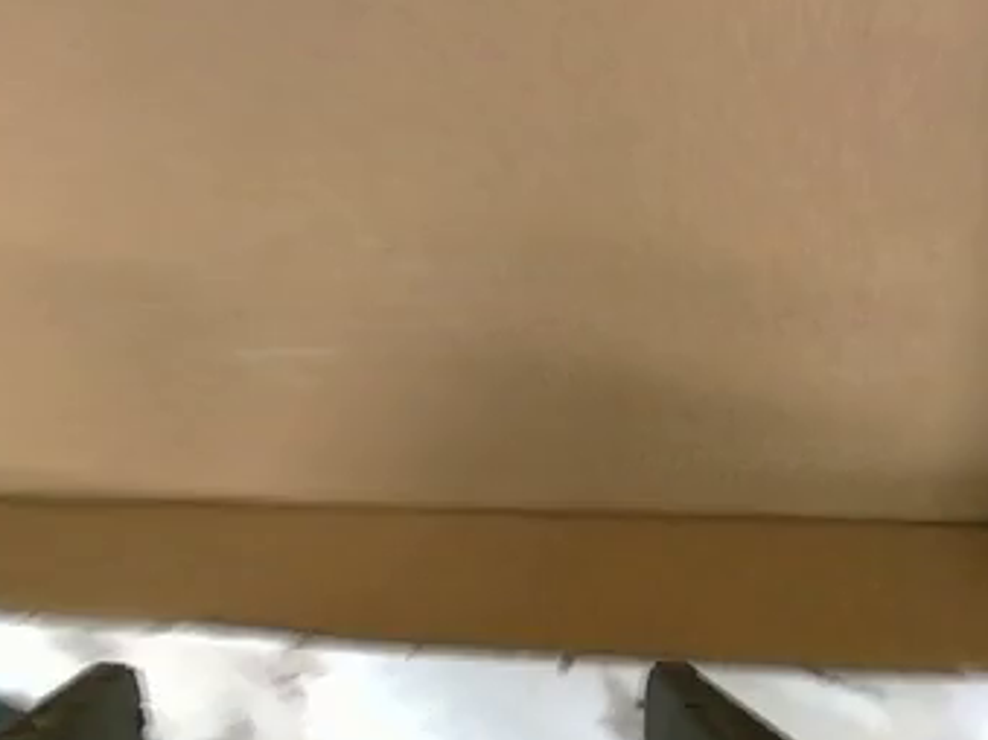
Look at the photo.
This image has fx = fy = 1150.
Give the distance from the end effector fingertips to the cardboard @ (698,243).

7.0 centimeters in a straight line.

